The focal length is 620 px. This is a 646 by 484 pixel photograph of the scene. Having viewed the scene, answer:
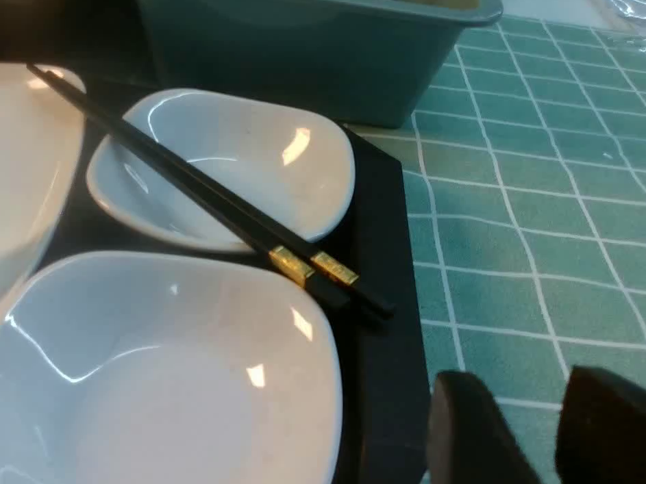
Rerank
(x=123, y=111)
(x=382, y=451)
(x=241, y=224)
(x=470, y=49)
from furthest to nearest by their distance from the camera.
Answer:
(x=470, y=49) → (x=123, y=111) → (x=241, y=224) → (x=382, y=451)

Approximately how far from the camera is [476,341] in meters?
0.289

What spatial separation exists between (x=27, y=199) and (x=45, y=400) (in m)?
0.117

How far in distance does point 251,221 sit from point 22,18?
0.217m

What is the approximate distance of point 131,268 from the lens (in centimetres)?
24.7

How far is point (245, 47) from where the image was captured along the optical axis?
0.368 metres

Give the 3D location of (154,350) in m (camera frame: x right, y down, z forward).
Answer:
(-0.066, 0.043, 0.242)

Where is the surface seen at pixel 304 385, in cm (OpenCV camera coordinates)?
(-0.7, 5.3, 23.0)

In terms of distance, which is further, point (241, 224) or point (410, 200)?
point (410, 200)

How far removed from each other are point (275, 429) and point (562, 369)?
5.46 inches

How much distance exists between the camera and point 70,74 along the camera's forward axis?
35.3cm

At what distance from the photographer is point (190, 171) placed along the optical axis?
0.285 m

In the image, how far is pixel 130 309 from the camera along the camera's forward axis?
0.243m

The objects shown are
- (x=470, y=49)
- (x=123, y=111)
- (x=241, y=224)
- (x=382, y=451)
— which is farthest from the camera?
(x=470, y=49)

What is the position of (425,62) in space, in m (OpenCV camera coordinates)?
(0.059, -0.104, 0.366)

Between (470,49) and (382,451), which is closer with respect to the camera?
(382,451)

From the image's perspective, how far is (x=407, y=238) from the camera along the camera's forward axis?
28.7cm

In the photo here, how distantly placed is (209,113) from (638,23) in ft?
1.597

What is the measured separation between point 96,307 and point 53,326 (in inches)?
0.70

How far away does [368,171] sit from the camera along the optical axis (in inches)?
12.62

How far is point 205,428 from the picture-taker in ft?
0.732

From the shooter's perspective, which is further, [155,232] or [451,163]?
[451,163]
